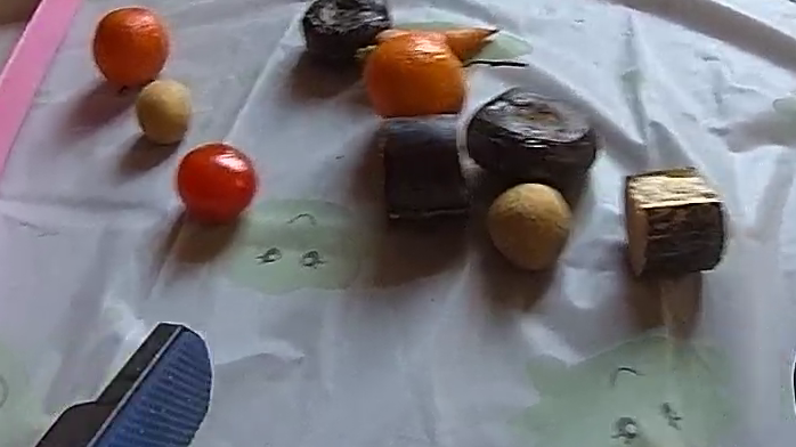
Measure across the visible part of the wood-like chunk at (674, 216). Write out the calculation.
True size ≈ 3.4 cm
Endpoints: (671, 169), (680, 278)
Size in the image = √((680 − 671)² + (278 − 169)²) = 109 px
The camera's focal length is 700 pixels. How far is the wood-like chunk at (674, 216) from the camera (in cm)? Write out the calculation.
Depth = focal length × true size ÷ size in the image = 700 × 3.4 ÷ 109 = 21.8 cm
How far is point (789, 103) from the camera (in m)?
0.282
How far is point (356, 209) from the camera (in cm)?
24.5
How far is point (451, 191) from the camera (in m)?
0.223
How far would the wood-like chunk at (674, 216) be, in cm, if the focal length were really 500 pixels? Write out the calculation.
Depth = focal length × true size ÷ size in the image = 500 × 3.4 ÷ 109 = 15.6 cm
